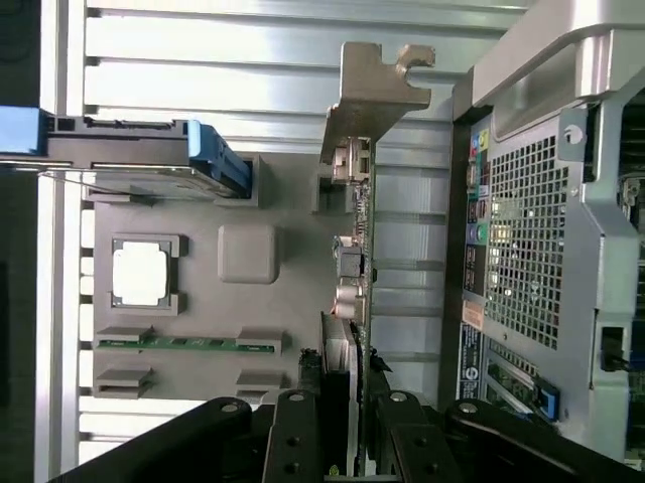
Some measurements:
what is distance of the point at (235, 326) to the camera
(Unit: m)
0.331 m.

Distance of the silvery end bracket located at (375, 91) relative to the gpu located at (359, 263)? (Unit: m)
0.063 m.

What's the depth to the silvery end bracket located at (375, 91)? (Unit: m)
0.101 m.

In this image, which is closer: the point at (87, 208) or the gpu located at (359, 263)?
The gpu located at (359, 263).

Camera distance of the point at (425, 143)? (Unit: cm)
33.4 cm.

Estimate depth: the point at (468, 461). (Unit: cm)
9.6 cm.

